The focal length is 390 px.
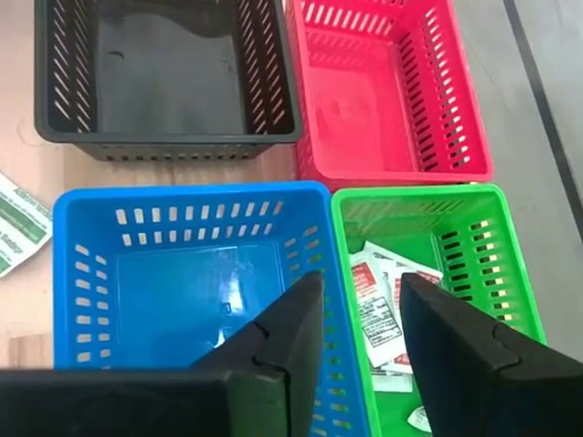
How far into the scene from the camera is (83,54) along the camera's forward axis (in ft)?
0.707

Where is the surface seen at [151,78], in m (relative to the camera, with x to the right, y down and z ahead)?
(-0.083, -0.083, 0.241)

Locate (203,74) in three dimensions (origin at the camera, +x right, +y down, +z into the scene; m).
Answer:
(-0.054, -0.090, 0.251)

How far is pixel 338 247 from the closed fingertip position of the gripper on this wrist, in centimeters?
7.3

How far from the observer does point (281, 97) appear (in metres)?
0.211

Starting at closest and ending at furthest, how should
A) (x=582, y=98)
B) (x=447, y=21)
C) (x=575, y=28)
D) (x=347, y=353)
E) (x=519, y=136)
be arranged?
(x=347, y=353)
(x=447, y=21)
(x=519, y=136)
(x=582, y=98)
(x=575, y=28)

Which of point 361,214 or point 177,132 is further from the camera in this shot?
point 177,132

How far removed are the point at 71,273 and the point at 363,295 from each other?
0.144 metres

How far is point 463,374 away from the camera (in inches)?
2.60

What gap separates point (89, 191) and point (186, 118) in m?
0.096

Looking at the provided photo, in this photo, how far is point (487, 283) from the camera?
0.231 metres

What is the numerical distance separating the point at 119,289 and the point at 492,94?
5.643ft

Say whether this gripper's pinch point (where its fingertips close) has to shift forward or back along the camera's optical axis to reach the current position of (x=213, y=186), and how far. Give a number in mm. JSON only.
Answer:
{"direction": "forward", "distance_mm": 65}

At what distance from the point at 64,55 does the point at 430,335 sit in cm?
20.2

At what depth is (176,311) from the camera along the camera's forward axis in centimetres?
20.7

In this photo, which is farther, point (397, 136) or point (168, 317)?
point (397, 136)

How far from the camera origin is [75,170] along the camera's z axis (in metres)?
0.216

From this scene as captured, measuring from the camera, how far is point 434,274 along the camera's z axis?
0.250m

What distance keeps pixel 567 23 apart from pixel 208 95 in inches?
92.36

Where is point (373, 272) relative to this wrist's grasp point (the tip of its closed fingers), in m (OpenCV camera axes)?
(0.030, 0.013, 0.124)

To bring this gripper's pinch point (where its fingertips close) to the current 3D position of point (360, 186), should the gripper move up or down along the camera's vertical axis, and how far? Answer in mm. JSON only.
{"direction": "up", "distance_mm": 35}

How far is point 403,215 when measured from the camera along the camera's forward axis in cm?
22.7

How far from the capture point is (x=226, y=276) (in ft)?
0.718

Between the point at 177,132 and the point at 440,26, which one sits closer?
the point at 177,132

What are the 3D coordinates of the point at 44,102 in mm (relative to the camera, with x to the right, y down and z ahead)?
(-100, -47, 169)

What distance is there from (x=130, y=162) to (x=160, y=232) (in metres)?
0.053

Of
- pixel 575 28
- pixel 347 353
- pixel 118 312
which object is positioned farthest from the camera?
pixel 575 28
